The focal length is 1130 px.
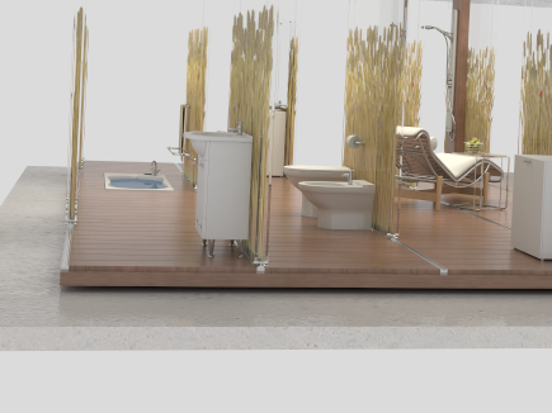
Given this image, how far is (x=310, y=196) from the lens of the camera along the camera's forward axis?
935 centimetres

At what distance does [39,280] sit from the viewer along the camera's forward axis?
7.59 metres

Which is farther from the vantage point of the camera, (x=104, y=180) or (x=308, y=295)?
(x=104, y=180)

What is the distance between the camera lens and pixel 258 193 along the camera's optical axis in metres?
7.37

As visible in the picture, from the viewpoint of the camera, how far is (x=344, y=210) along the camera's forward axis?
939 centimetres

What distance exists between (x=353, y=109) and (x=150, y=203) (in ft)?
6.90

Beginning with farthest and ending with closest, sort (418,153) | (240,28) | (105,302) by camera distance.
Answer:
1. (418,153)
2. (240,28)
3. (105,302)

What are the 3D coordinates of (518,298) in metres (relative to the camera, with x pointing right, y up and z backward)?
(1.63, -0.62, -7.59)

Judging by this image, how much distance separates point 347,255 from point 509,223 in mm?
2687

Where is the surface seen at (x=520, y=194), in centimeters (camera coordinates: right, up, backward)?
(186, 9, -850)

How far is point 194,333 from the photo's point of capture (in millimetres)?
6429

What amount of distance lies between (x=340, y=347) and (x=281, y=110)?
7576mm

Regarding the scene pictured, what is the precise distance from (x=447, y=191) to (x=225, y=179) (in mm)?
4471

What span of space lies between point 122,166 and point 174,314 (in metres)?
7.80

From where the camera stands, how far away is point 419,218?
10.3m

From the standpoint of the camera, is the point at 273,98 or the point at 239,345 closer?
the point at 239,345

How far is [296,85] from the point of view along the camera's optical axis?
44.4 feet

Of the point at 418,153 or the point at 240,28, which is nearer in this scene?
the point at 240,28

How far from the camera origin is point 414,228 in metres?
9.61

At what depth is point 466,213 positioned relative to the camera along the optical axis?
10.9m

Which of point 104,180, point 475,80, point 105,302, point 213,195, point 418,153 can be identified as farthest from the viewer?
point 475,80

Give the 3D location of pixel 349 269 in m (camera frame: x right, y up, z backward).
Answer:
(0.49, -0.41, -7.54)

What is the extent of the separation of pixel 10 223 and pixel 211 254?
119 inches
